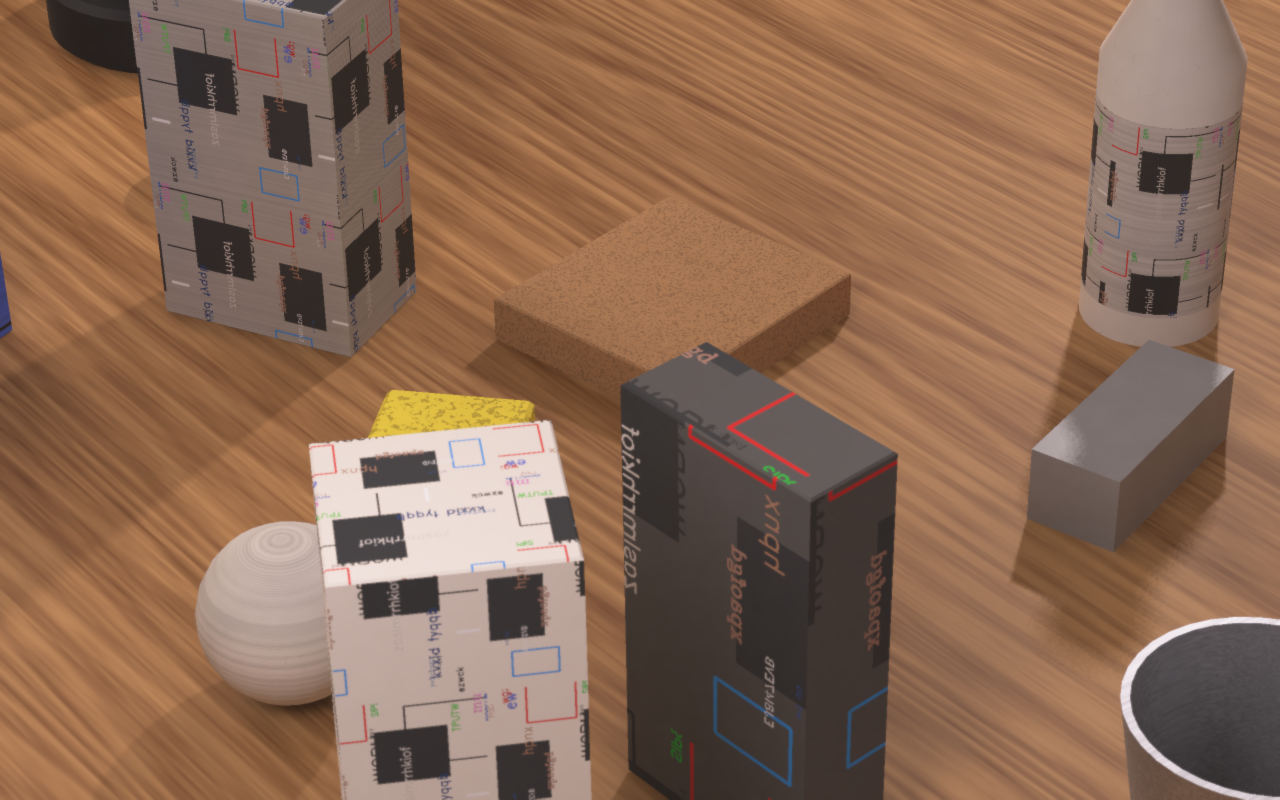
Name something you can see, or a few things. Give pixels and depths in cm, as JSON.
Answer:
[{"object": "ball", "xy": [267, 615], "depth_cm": 104.5}]

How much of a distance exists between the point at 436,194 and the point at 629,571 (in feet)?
1.420

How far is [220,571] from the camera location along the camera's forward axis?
41.70 inches

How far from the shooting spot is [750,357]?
1253mm

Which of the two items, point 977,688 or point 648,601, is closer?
point 648,601

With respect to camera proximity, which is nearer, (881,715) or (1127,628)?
(881,715)

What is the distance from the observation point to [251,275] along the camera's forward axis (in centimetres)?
127.9

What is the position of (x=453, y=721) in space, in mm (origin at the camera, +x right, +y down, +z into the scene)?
(-53, 91, 843)

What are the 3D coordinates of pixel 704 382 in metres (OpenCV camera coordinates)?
(0.021, -0.006, 0.962)

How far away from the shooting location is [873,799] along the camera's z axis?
3.294 ft

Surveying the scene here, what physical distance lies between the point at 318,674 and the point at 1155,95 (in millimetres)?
423

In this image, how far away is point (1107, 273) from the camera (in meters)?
1.269

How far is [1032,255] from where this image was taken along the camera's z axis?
4.404 ft

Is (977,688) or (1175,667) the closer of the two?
(1175,667)

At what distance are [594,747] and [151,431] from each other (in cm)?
27.6

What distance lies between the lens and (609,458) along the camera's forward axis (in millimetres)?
1215

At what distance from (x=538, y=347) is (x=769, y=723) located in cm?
33.6

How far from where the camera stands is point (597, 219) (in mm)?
1374
